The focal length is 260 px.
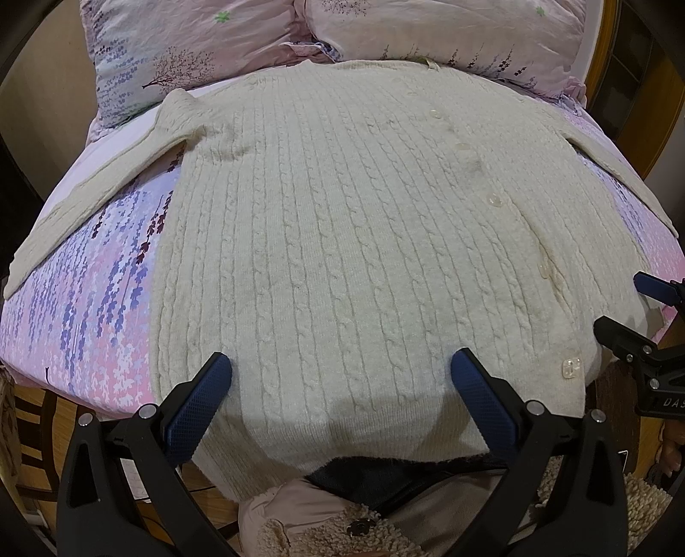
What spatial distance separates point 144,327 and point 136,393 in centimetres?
3.9

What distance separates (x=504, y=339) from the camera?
0.11 meters

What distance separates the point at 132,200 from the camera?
176mm

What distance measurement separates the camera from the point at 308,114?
0.21 metres

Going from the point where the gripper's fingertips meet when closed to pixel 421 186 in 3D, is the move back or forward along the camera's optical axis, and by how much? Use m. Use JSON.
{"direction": "forward", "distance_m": 0.026}

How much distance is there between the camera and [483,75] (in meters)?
0.32

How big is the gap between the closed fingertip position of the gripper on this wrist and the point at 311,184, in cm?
10.1

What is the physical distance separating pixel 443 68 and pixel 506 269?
14.92 inches

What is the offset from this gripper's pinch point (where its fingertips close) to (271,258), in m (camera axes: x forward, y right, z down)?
(0.005, -0.037, -0.045)

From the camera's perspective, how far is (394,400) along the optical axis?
0.10m

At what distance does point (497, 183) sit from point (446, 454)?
7.15 inches

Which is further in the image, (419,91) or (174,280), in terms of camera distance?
(419,91)

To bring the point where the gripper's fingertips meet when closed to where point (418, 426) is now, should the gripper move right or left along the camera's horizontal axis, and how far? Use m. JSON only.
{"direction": "right", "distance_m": 0.034}

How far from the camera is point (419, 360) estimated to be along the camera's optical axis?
109mm

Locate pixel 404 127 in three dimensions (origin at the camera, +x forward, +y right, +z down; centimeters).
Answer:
(19.2, 5.3, -12.6)

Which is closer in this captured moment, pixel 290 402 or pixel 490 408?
pixel 490 408

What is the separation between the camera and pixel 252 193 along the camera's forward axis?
159 millimetres

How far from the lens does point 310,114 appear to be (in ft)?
0.69

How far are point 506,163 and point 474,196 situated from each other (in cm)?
7.3

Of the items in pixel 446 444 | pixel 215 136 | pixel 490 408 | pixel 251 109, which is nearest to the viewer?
pixel 490 408

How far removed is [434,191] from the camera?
15.5 centimetres

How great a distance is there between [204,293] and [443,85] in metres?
0.37

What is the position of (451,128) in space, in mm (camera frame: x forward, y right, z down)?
(197, 100, -136)

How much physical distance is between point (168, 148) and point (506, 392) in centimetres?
30.0

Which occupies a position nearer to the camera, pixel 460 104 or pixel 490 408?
pixel 490 408

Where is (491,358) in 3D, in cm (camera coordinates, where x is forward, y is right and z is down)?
(10.8, 7.2, 3.9)

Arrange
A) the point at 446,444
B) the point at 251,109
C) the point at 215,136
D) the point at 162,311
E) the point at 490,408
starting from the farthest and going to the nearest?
1. the point at 251,109
2. the point at 215,136
3. the point at 162,311
4. the point at 446,444
5. the point at 490,408
